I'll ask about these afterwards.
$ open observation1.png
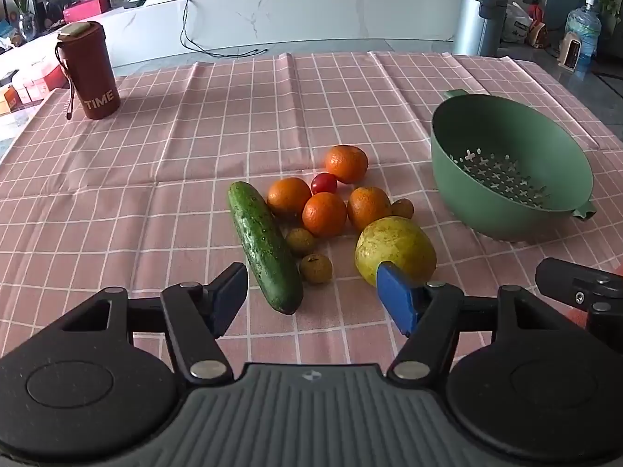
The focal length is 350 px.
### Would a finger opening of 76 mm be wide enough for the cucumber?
yes

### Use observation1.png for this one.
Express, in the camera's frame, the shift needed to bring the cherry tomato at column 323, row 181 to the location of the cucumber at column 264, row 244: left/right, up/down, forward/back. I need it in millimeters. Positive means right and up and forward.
[-52, -54, -76]

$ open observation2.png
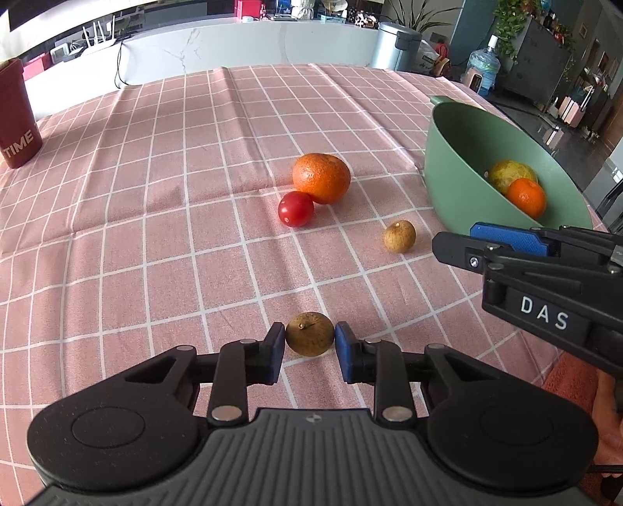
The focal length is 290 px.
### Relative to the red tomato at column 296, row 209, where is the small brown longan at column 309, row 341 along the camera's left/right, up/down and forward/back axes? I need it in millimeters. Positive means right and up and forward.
[+11, -79, -66]

